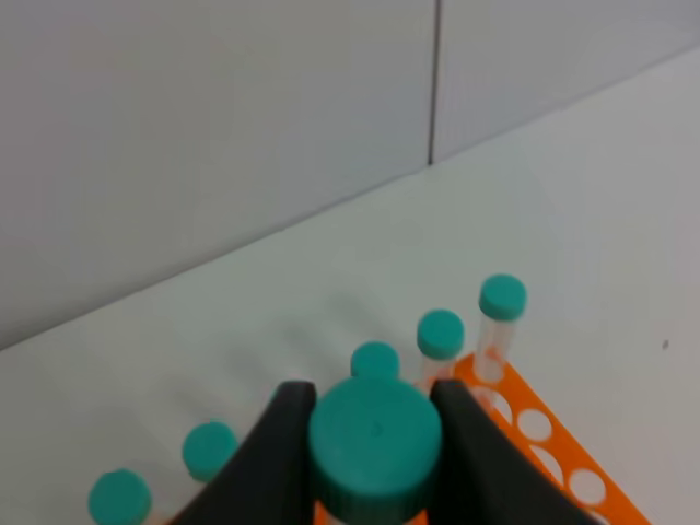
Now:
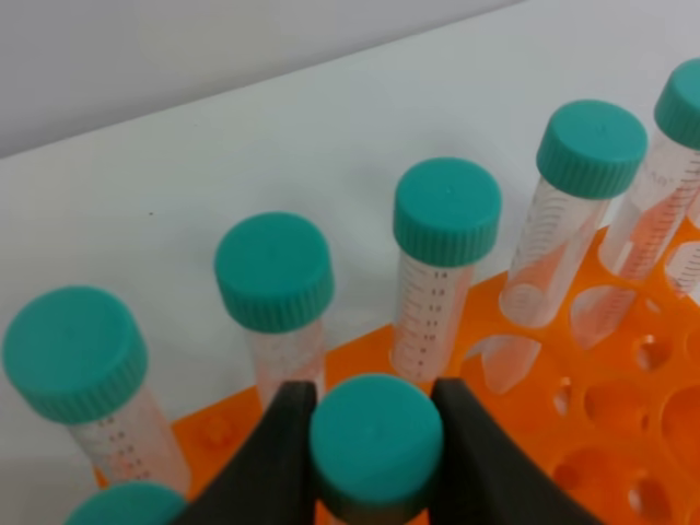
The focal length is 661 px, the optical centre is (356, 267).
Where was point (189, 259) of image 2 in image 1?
[133, 412]
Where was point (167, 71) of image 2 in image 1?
[113, 257]
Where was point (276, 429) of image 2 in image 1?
on the gripper
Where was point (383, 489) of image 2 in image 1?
moved
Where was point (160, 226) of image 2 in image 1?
[111, 387]
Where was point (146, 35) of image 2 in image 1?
[95, 238]
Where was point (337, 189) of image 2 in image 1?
[243, 344]
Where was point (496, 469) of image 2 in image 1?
on the gripper
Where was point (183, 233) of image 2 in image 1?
[128, 390]
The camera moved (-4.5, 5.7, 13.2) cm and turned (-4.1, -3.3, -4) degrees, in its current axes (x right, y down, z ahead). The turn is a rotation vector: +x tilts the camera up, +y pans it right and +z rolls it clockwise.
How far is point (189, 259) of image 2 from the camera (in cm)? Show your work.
In image 1: (133, 412)
Lens distortion: small
Without the rotation = (133, 412) rotated by (4.1, 3.3, 4) degrees = (169, 347)
Disparity in y = 347 - 259 = 88 px
Pixels from centre = 347 - 267 = 80 px
Depth = (focal length × move down - pixels from centre × move ahead) / disparity = (661 × 5.7 - 80 × 13.2) / 88 = (3767.7 - 1056) / 88 = 2711.7 / 88 = 30.8 cm
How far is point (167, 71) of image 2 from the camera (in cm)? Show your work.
In image 1: (113, 257)
Lens distortion: small
Without the rotation = (113, 257) rotated by (4.1, 3.3, 4) degrees = (157, 195)
Disparity in y = 195 - 71 = 124 px
Pixels from centre = 195 - 267 = -72 px
Depth = (focal length × move down - pixels from centre × move ahead) / disparity = (661 × 5.7 - (-72) × 13.2) / 124 = (3767.7 - (-950.4)) / 124 = 4718.1 / 124 = 38.0 cm
